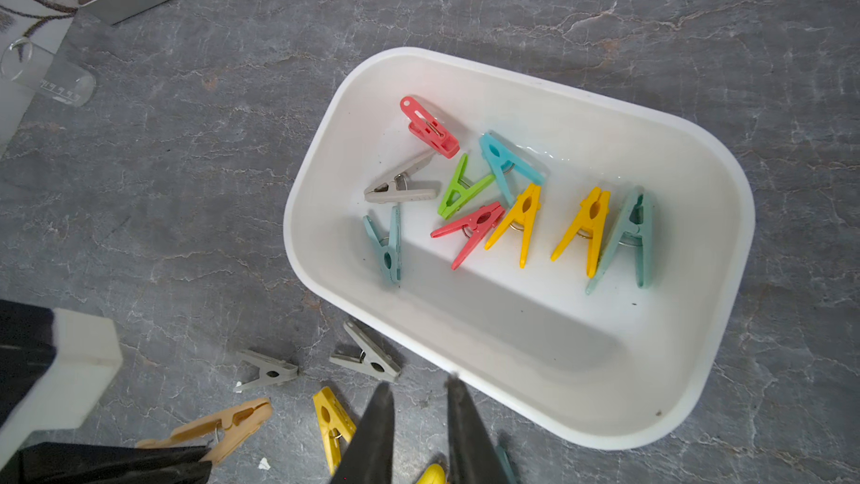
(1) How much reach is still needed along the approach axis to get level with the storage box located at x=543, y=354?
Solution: 3.7 inches
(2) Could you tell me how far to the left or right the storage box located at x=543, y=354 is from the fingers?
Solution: right: 3.4 inches
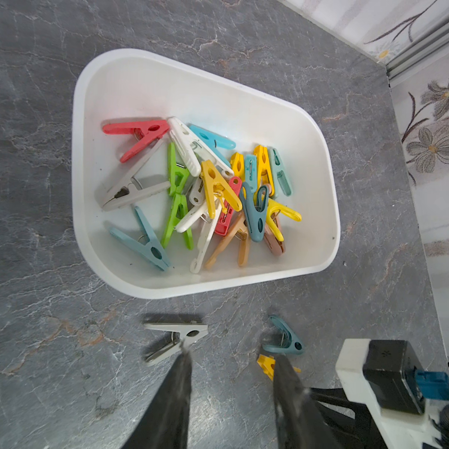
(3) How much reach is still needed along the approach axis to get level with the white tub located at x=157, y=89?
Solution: 6.5 inches
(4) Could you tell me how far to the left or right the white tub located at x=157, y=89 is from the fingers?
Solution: left: 2.3 inches
